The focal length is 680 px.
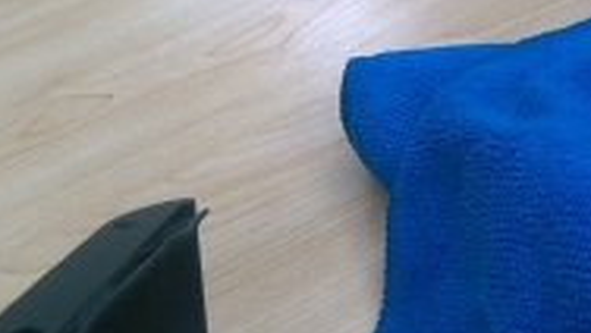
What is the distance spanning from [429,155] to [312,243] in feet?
0.156

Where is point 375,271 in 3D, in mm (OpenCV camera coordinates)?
(23, 30, 193)

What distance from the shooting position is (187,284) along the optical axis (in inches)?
3.59

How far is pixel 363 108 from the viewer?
20.6 centimetres

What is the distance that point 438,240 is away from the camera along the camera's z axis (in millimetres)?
172

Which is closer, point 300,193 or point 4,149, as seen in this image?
point 300,193

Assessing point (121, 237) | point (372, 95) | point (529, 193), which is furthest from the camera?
point (372, 95)

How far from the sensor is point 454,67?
20.5cm

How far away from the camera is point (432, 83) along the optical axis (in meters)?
0.201

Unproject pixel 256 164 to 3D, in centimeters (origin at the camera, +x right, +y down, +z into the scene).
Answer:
(-1.2, 0.0, 22.7)

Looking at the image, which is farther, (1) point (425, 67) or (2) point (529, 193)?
(1) point (425, 67)

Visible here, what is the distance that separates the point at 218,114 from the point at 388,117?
0.227 ft

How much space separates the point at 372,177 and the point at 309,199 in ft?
0.070

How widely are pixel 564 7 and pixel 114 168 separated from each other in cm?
18.2

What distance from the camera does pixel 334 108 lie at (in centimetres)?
24.1

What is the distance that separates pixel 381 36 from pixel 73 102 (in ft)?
0.376

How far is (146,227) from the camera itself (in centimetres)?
9.0

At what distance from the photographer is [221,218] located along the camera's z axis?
0.700 feet

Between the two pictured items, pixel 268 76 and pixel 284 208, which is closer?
pixel 284 208

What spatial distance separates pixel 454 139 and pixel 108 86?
0.142 meters

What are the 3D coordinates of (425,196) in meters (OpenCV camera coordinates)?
(0.034, 0.008, 0.175)

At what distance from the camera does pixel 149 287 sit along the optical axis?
0.082 metres

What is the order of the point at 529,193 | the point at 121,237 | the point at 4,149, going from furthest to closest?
the point at 4,149, the point at 529,193, the point at 121,237
